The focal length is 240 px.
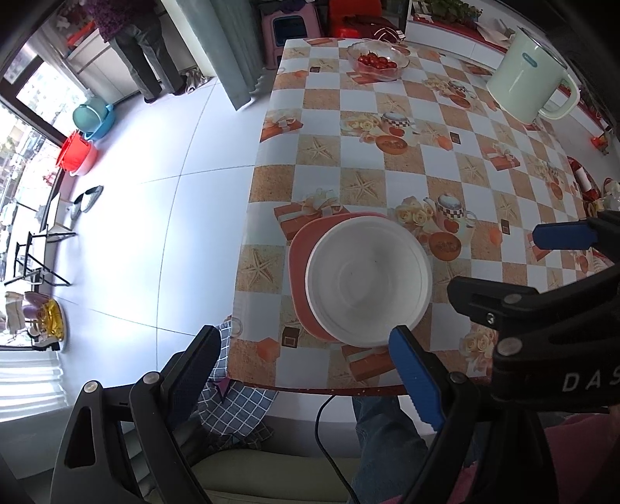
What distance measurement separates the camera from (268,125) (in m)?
0.355

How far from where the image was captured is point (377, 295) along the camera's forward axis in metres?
0.271

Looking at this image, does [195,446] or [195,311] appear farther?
[195,311]

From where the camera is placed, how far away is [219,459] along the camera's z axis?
1.776 ft

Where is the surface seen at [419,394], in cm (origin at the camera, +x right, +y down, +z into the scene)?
(4.6, 5.2, 7.8)

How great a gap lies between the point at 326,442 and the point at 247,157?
125.4cm

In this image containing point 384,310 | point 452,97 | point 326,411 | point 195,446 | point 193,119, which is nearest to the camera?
point 384,310

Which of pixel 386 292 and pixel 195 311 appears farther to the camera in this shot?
pixel 195 311

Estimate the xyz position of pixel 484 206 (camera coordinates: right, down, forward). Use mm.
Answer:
(283, -90, 295)

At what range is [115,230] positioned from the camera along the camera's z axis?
100.7 cm

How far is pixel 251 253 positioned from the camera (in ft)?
1.029

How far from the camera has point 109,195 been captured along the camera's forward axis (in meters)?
1.064

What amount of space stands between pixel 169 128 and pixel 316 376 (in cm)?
152.0

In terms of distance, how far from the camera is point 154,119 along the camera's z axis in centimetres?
115.3

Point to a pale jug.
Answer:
(527, 87)

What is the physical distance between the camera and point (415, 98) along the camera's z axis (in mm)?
346

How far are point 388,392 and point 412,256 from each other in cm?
17.4

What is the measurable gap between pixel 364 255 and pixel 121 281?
1.201 m
